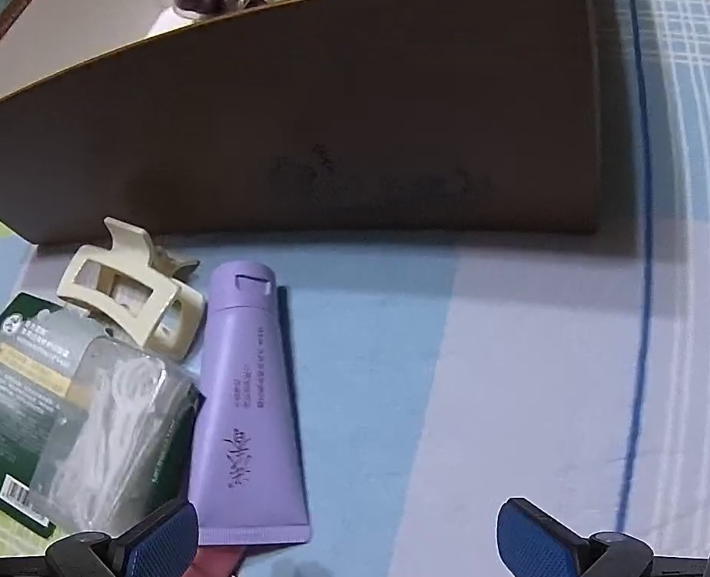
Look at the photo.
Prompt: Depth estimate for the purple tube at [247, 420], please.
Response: 0.202 metres

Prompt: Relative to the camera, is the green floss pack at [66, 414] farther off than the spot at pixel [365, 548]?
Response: yes

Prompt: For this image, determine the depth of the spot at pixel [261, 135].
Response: 0.203 metres

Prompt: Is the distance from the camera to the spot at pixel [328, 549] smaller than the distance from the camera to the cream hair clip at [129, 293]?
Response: yes

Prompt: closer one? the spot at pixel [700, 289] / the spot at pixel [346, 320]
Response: the spot at pixel [700, 289]

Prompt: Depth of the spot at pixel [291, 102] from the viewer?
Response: 0.183 metres

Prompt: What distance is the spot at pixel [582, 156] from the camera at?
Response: 0.173 metres

